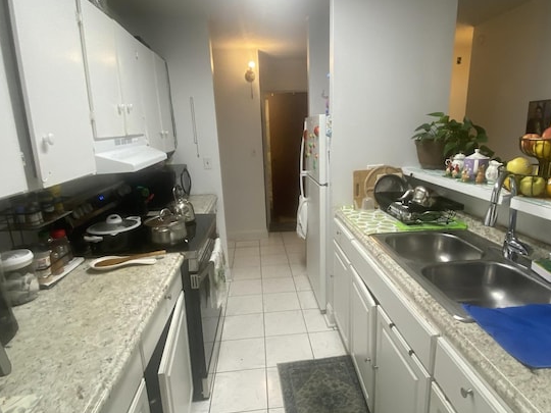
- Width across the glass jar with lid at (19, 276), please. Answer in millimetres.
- about 92 millimeters
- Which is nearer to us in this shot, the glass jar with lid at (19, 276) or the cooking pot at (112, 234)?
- the glass jar with lid
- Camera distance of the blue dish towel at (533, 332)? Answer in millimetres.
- about 955 millimeters
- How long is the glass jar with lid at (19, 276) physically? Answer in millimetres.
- about 162 millimeters
